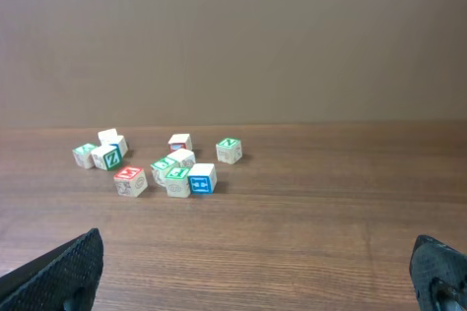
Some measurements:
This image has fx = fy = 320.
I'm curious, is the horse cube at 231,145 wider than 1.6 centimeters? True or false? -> True.
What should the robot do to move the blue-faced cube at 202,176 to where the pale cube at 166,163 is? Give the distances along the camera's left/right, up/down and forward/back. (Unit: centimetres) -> 5.7 to the left, 1.4 up, 3.4 forward
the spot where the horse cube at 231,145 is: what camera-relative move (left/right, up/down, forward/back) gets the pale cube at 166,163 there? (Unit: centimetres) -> 9.0 to the right, 2.6 up, 3.9 forward
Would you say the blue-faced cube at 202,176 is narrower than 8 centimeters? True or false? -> True.
